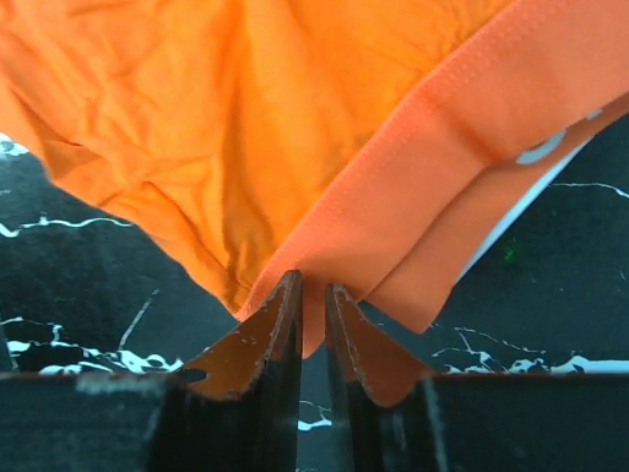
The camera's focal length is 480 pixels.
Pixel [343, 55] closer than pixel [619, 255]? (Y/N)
Y
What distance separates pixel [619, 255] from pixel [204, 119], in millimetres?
130 millimeters
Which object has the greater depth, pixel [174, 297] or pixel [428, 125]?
Pixel [174, 297]
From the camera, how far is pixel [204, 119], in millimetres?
129 millimeters
